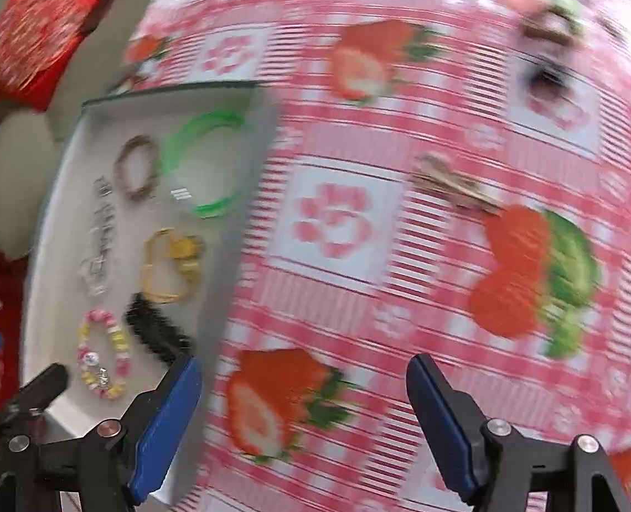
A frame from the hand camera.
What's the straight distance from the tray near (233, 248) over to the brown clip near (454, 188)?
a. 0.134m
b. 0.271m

a

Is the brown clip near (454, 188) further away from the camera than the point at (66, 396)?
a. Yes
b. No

b

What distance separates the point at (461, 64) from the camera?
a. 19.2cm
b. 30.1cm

a

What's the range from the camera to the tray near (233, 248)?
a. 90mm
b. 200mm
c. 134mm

b

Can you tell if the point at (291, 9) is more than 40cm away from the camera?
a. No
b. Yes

a

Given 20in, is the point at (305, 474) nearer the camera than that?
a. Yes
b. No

a

